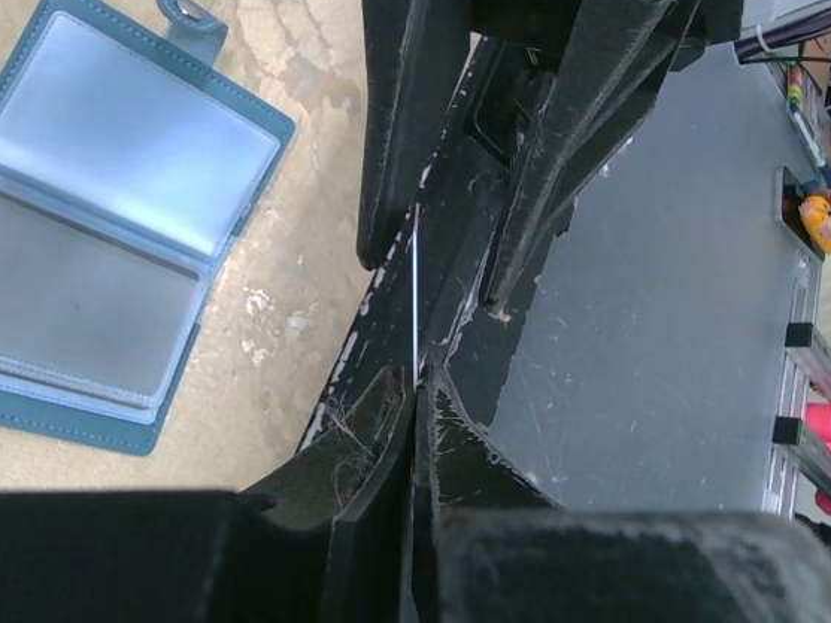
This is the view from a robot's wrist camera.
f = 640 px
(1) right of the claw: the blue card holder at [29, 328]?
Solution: no
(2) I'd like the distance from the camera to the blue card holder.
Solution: about 22.9 centimeters
